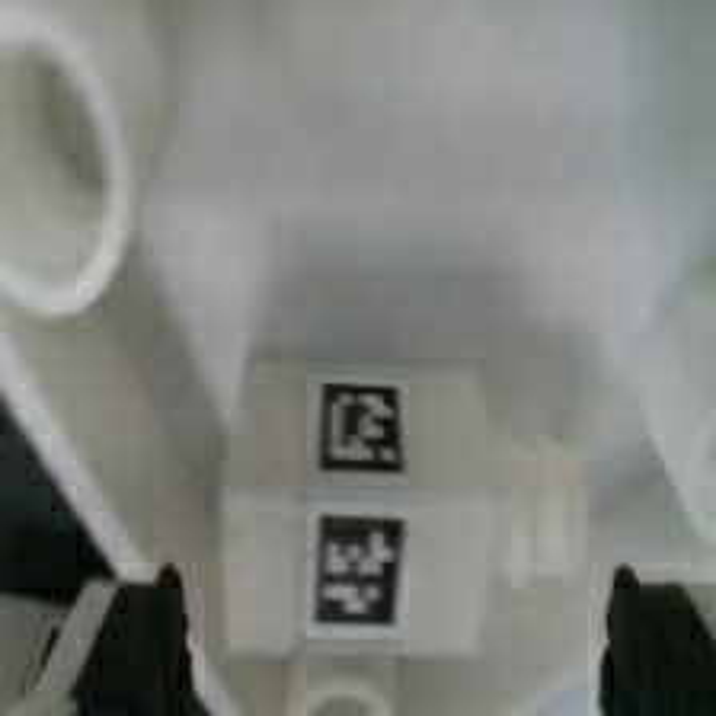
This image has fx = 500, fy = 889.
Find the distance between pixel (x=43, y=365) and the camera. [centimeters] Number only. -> 10.8
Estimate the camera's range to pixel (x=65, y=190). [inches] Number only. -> 4.5
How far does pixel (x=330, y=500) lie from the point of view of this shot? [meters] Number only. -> 0.113
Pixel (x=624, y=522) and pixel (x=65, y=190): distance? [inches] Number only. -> 6.3
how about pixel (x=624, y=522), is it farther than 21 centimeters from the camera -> No.
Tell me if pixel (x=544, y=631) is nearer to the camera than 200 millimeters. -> Yes.
